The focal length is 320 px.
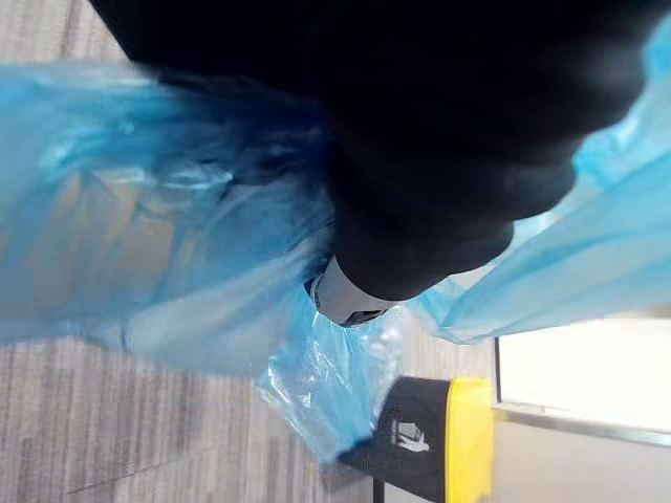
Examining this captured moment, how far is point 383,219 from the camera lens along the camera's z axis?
0.066 metres

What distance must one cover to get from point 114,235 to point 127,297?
0.030m

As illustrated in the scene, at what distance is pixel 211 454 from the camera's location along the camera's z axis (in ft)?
2.421

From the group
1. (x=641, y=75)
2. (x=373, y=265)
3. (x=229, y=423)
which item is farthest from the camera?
(x=229, y=423)

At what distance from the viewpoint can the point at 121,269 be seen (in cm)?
12.8

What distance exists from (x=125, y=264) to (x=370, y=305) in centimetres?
10.0

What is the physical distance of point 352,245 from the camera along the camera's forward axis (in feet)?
0.261

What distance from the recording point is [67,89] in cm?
9.0

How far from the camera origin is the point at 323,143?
3.08 inches

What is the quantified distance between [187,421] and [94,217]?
0.730 metres

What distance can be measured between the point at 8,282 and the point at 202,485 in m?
0.791

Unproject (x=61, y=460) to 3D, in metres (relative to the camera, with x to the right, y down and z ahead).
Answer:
(-0.464, 0.324, 0.513)

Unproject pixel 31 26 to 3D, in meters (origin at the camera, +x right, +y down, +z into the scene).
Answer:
(-0.516, -0.386, 0.506)

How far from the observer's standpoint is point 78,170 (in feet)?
0.341

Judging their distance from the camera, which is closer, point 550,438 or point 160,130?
point 160,130

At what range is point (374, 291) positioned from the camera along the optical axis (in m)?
0.091

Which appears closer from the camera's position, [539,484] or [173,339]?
[173,339]

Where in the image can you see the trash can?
(427,452)
